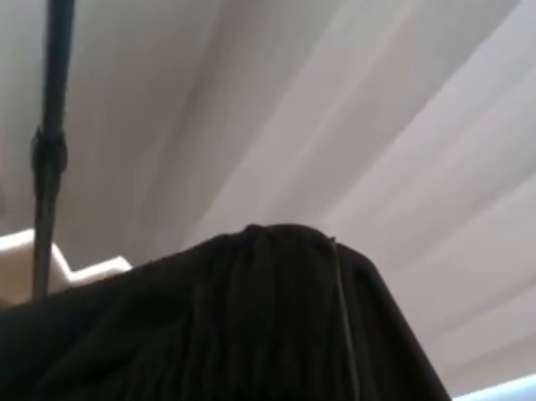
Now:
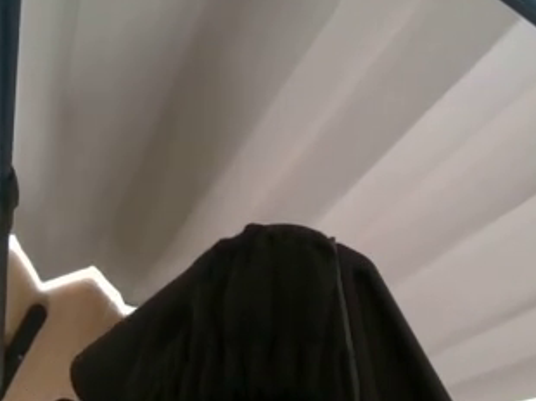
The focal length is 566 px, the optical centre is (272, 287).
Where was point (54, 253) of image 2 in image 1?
[84, 245]
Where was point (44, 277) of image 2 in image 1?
[73, 267]
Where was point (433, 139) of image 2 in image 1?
[450, 109]
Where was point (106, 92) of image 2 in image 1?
[136, 75]
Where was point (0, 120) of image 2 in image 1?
[54, 84]
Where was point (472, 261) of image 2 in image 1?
[491, 233]
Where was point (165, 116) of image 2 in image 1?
[191, 98]
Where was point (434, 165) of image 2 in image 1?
[452, 135]
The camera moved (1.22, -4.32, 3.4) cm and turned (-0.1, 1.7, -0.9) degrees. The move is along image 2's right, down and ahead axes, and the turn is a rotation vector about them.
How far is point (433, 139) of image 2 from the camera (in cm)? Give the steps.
In image 1: (450, 109)
Lens distortion: small
Corrected for the turn = (450, 109) rotated by (0.1, -1.7, 0.9) degrees = (435, 112)
Parallax in y = 112 - 139 = -27 px
Pixels from centre = 112 - 287 = -175 px
Depth = (focal length × move down - pixels from centre × move ahead) / parallax = (566 × (-4.32) - (-175) × 3.4) / (-27) = (-2445.12 - (-595)) / (-27) = -1850.12 / (-27) = 68.5 cm
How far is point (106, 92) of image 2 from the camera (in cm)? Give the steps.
In image 1: (136, 75)
Lens distortion: small
Corrected for the turn = (136, 75) rotated by (0.1, -1.7, 0.9) degrees = (121, 70)
Parallax in y = 70 - 92 = -22 px
Pixels from centre = 70 - 287 = -217 px
Depth = (focal length × move down - pixels from centre × move ahead) / parallax = (566 × (-4.32) - (-217) × 3.4) / (-22) = (-2445.12 - (-737.8)) / (-22) = -1707.32 / (-22) = 77.6 cm
